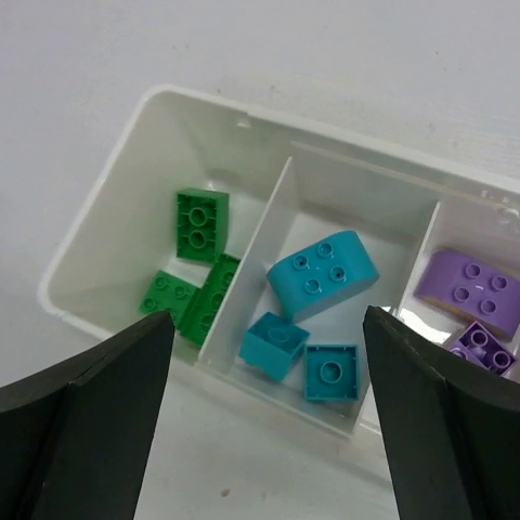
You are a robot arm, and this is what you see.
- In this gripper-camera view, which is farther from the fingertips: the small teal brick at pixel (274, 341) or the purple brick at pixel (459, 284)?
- The purple brick
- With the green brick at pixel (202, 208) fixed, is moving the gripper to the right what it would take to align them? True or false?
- False
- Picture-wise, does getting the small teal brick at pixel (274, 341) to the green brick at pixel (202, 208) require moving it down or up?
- Up
